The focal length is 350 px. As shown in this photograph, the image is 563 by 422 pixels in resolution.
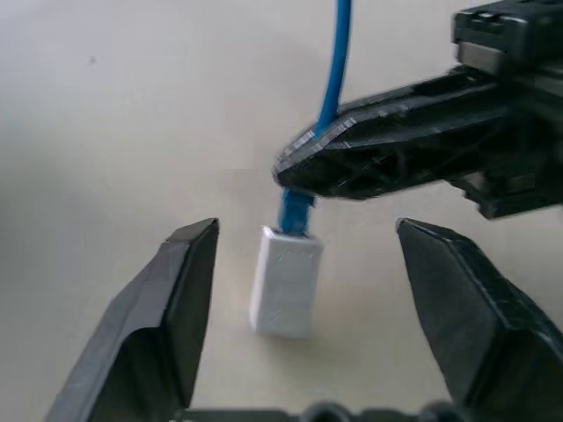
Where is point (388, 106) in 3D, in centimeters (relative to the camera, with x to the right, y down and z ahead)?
(3.3, -3.3, 10.7)

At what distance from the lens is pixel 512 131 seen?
0.327ft

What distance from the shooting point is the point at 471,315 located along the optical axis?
6.8 centimetres

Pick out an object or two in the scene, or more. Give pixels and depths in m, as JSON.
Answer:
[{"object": "white coupler", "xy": [287, 280], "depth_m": 0.135}]

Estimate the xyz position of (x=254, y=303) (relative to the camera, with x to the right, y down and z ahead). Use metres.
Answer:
(-0.011, 0.037, 0.140)

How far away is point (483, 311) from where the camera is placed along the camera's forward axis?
2.53 inches

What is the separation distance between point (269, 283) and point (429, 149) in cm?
7.4

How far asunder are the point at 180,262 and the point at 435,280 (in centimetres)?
5.8

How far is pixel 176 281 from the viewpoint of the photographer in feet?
0.223

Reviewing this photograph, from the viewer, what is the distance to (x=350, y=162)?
10.8 centimetres

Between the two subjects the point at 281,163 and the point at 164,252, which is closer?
the point at 164,252

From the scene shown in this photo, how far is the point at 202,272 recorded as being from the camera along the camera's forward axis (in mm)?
82

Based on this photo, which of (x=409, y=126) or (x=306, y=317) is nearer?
(x=409, y=126)

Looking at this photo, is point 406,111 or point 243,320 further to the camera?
point 243,320

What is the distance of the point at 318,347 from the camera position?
140 millimetres

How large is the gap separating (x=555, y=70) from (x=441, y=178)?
39 millimetres

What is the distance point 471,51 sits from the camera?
0.107 meters

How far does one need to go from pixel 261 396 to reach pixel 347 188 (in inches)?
3.24
